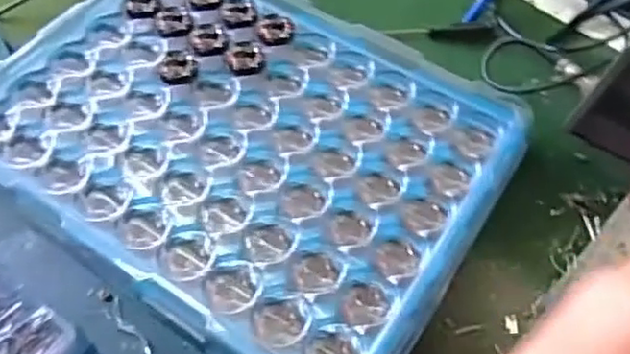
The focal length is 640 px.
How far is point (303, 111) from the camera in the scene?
0.514 metres

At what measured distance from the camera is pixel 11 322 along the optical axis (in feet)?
1.959

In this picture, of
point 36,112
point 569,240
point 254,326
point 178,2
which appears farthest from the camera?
point 178,2

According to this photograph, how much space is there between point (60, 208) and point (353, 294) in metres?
0.201

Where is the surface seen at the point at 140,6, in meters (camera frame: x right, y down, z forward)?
(-0.152, -0.150, 0.556)

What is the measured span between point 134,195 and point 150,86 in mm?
100

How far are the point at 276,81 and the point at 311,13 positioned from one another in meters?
0.072

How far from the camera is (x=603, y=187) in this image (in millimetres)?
482

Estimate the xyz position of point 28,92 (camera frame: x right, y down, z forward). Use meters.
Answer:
(-0.229, -0.068, 0.517)

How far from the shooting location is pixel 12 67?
515 mm

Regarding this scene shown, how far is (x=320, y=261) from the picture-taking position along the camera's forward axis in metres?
0.433

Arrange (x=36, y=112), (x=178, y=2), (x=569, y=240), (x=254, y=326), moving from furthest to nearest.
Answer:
(x=178, y=2) > (x=36, y=112) > (x=569, y=240) > (x=254, y=326)

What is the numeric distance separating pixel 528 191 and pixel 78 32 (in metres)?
0.391

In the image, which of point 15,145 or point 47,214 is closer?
point 47,214

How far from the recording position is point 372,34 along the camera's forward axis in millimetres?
526

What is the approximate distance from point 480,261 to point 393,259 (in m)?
0.066

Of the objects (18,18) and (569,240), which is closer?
(569,240)

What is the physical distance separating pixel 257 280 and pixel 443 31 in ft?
0.961

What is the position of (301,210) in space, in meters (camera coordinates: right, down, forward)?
(-0.009, 0.023, 0.455)

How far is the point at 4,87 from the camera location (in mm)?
509

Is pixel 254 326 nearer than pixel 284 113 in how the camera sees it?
Yes

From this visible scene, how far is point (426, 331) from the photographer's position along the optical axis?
0.420m

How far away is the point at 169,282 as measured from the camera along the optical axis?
0.408m
